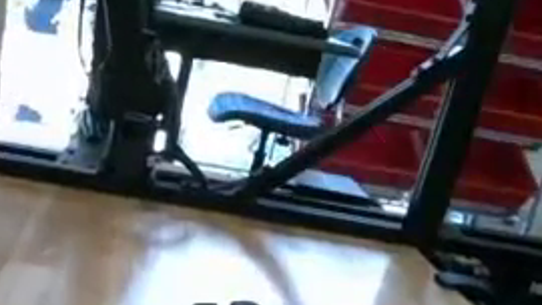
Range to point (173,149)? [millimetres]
I'd estimate 739 millimetres.
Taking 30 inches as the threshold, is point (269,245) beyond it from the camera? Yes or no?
no
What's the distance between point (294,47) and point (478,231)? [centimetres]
I get 40.3 centimetres.
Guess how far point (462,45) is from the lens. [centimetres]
It's roughly 75.8 centimetres from the lens.
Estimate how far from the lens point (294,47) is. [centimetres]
I'd say 106.3 centimetres.
